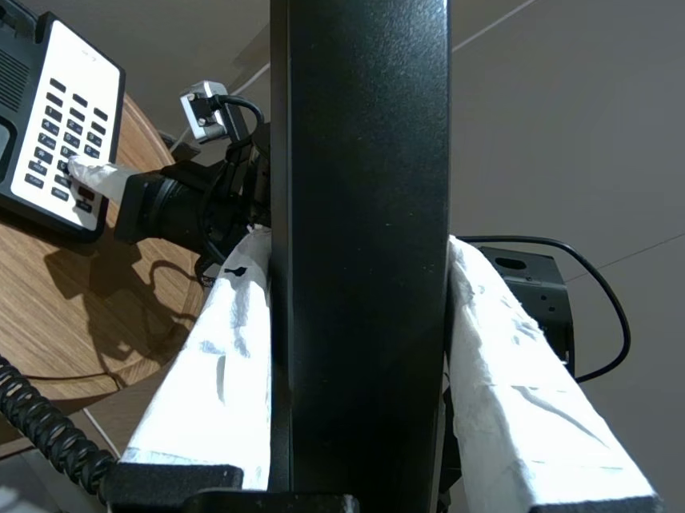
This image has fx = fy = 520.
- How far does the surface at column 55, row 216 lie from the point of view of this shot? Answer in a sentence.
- Relative to the camera, the surface at column 55, row 216 sits at a depth of 41.4 cm.
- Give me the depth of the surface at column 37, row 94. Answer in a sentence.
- The camera is separated from the surface at column 37, row 94 by 43.6 cm.
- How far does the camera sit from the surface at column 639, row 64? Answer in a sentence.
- The z-distance from the camera to the surface at column 639, row 64 is 94.4 cm.
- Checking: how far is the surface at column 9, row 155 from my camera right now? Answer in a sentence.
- In camera coordinates, the surface at column 9, row 155 has a depth of 39.7 cm.
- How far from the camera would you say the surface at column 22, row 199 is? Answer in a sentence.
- Relative to the camera, the surface at column 22, row 199 sits at a depth of 39.4 cm.
